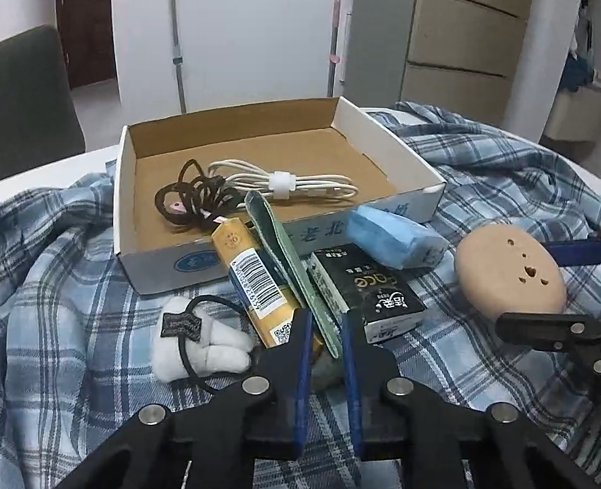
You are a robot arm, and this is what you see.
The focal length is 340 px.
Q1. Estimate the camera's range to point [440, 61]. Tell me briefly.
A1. 36.0 inches, roughly.

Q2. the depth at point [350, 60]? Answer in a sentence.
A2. It's 50.5 inches away.

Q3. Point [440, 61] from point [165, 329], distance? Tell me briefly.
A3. 43.8 inches

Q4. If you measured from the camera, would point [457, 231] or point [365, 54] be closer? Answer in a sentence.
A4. It looks like point [457, 231] is nearer.

